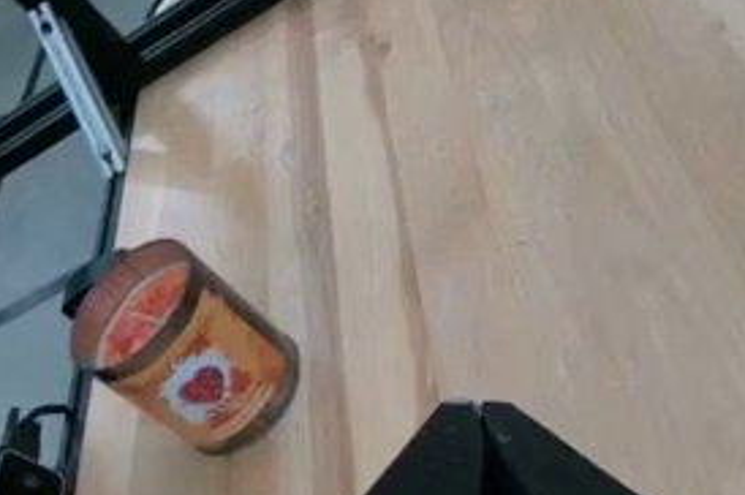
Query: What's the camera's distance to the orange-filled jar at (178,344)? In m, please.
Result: 0.405 m
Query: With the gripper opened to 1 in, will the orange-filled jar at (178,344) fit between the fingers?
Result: No
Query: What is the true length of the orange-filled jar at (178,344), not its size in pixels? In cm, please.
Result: 11.3 cm
